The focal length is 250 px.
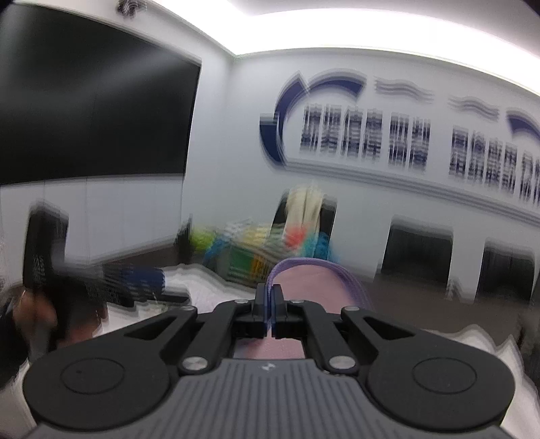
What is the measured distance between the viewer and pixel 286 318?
97 millimetres

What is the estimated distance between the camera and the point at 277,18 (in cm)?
202.4

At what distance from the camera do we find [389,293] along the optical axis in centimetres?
87.4

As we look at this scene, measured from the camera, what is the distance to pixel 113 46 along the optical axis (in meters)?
1.468

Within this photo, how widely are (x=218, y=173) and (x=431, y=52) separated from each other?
3033mm

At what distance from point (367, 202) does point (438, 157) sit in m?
0.929

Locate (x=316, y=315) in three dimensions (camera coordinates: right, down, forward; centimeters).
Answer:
(1.8, 3.2, 8.9)

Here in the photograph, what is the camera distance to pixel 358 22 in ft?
5.915

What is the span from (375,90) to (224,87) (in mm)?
1866

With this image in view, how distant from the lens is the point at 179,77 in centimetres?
226.8

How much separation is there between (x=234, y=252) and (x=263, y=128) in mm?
2360

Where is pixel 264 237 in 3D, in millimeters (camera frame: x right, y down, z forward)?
(-16, 31, 857)

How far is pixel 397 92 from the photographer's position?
2141 mm

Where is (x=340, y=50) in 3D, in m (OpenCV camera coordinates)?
(0.824, -2.051, 2.304)

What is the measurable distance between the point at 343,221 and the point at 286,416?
2.681 metres

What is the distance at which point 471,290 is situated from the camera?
2021 mm

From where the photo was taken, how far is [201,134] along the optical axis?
9.164 feet

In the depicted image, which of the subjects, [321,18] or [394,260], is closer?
[394,260]

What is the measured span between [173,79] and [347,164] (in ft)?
6.824

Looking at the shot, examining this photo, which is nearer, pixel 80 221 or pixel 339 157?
pixel 80 221
